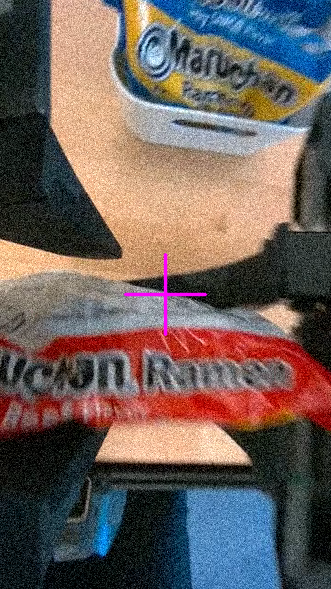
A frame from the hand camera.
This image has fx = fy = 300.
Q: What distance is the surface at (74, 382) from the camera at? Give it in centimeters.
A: 7.4 centimeters
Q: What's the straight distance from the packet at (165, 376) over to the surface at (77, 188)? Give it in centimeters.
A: 5.1 centimeters
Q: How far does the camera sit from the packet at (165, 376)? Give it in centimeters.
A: 7.6 centimeters
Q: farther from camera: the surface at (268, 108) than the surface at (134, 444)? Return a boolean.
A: false
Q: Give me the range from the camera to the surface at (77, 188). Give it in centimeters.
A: 7.0 centimeters
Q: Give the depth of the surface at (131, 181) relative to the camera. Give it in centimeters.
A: 25.2 centimeters
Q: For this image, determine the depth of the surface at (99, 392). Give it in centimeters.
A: 7.3 centimeters
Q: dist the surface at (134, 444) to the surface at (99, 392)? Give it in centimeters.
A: 25.8 centimeters
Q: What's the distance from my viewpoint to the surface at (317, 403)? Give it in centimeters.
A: 7.9 centimeters
